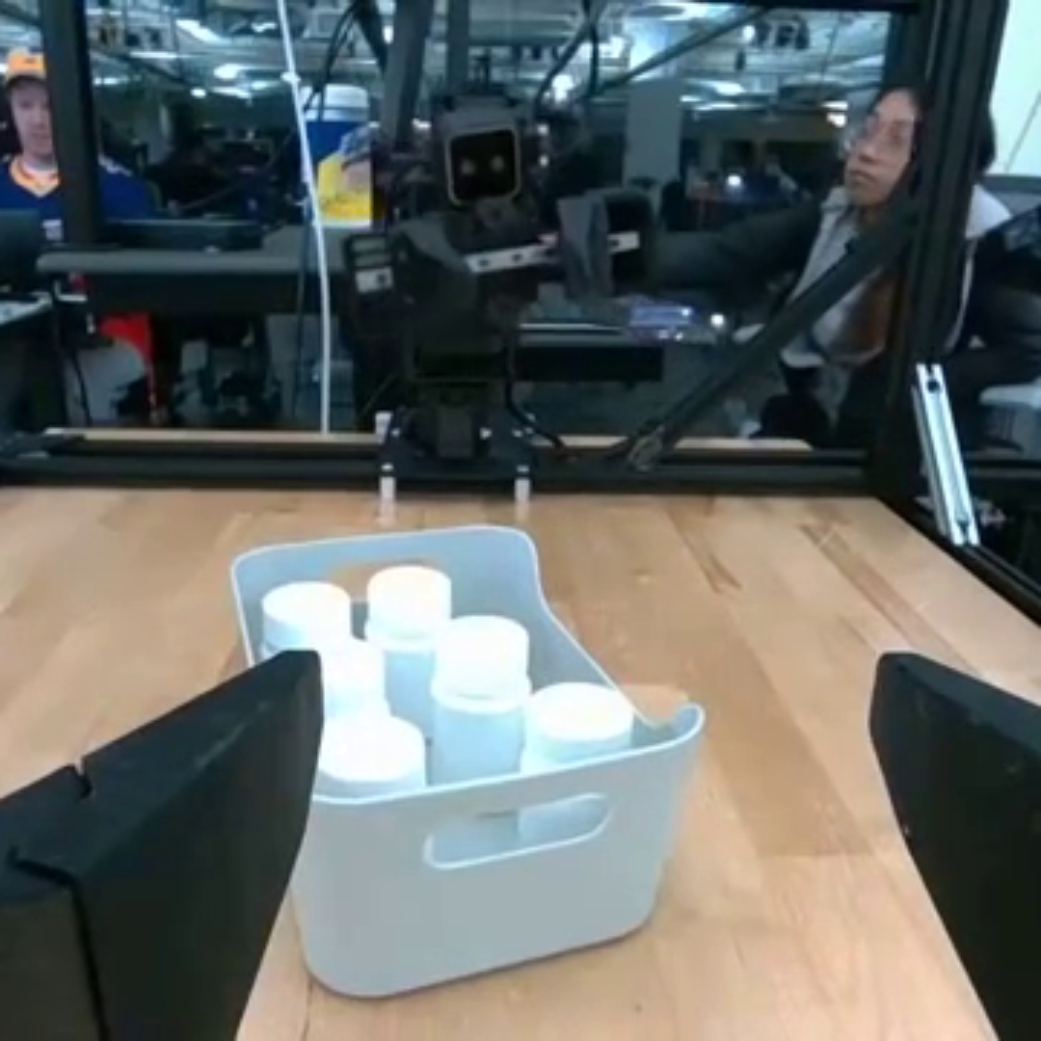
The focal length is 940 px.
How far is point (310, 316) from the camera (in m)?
1.11
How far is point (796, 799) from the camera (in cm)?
39.7
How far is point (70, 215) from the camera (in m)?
1.09
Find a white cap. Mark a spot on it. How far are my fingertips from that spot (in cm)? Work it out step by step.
Where the fingertips would meet: pixel (587, 694), depth ≈ 11.0 cm
White cap: pixel (307, 605), depth ≈ 38.5 cm
Ahead = object depth - fingertip depth = 38.5 - 11.0 = 27.5 cm
Right of the fingertips ≈ -8.9 cm
Down from the fingertips ≈ 1.2 cm
Distance = √(ahead² + right² + down²) = √(27.5² + (-8.9)² + 1.2²) = 28.9 cm
